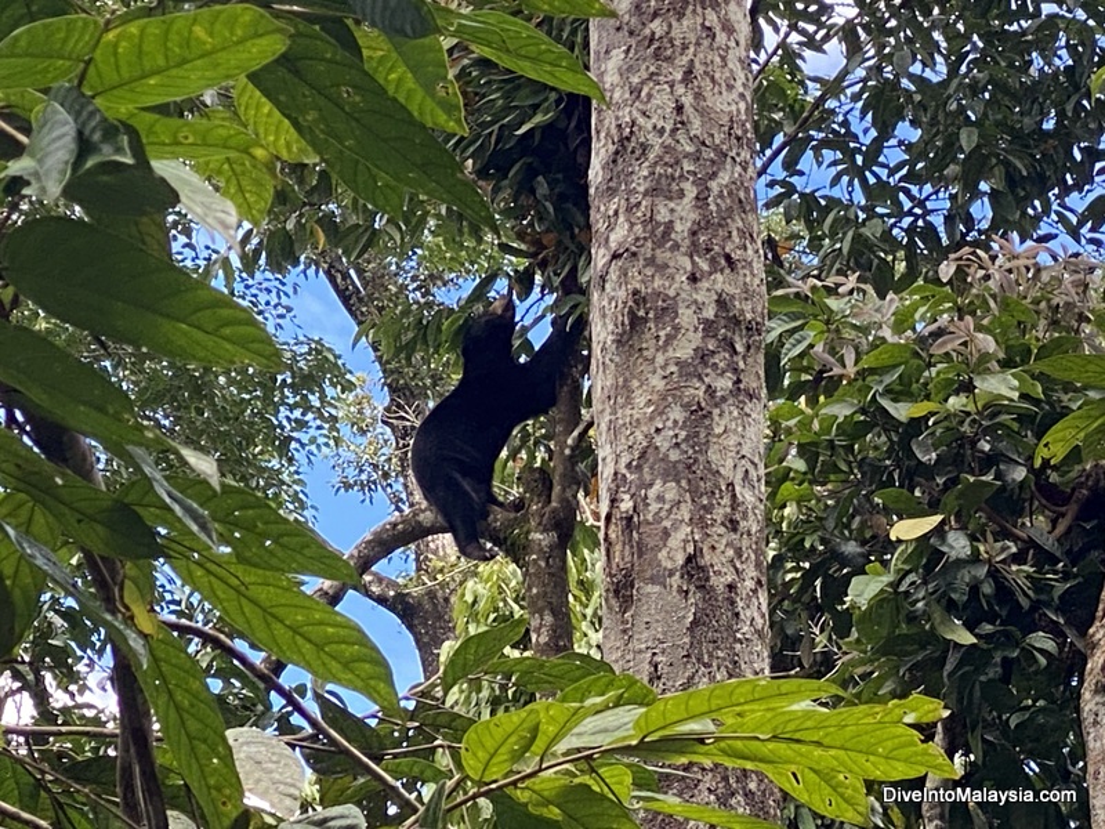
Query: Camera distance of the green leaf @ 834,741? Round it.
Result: 6 ft.
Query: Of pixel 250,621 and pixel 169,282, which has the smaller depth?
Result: Pixel 169,282.
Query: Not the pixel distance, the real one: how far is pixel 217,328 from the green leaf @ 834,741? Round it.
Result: 2 ft.
